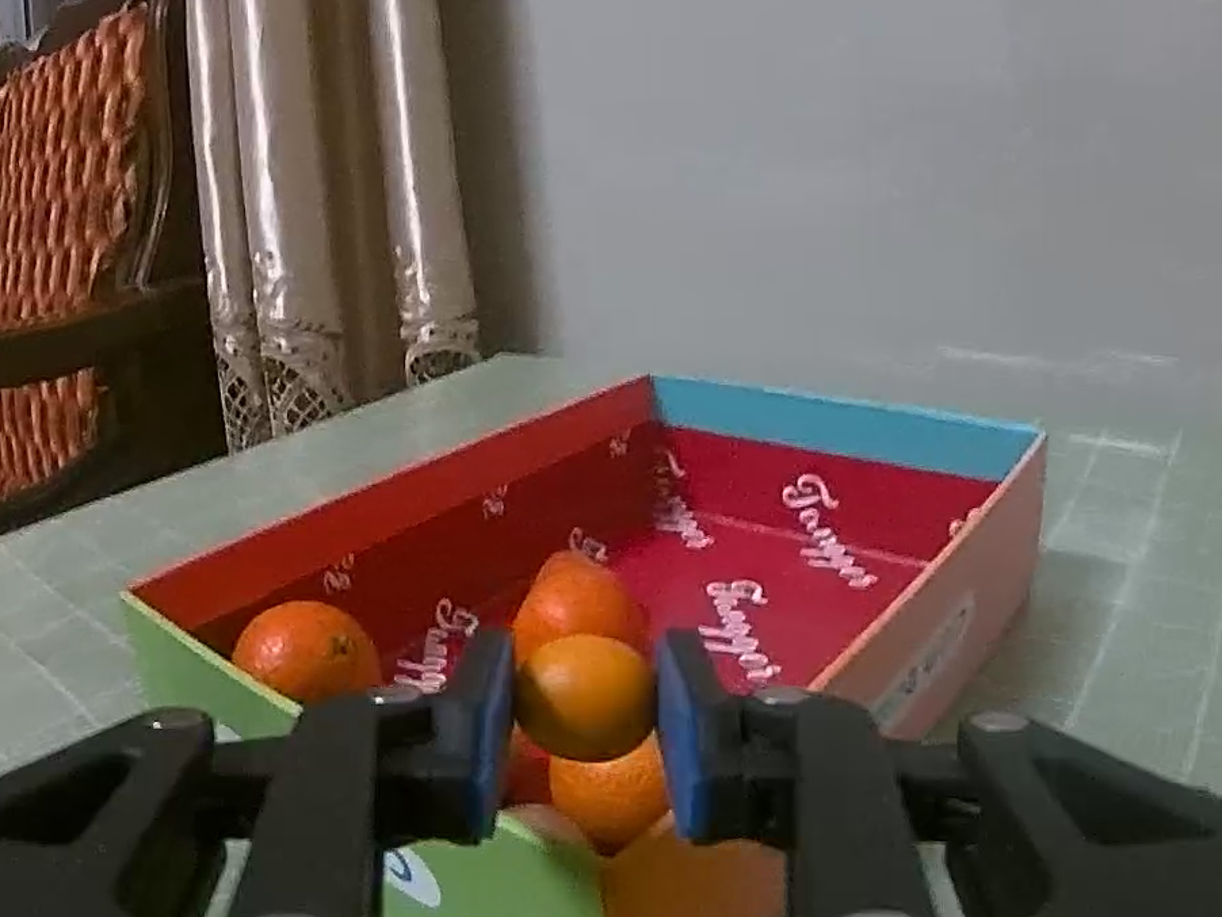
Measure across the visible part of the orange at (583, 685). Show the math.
Actual span ≈ 1.6 cm
Endpoints: (583, 635), (583, 760)
Span in the image = 760 - 635 = 125 px
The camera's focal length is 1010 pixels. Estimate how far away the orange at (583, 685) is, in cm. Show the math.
Distance from the camera = focal length · actual span / span in the image = 1010 · 1.6 / 125 = 12.9 cm
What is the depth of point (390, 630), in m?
0.310
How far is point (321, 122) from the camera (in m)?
0.705
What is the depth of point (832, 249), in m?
0.598
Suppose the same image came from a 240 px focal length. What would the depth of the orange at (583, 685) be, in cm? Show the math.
Distance from the camera = focal length · actual span / span in the image = 240 · 1.6 / 125 = 3.1 cm
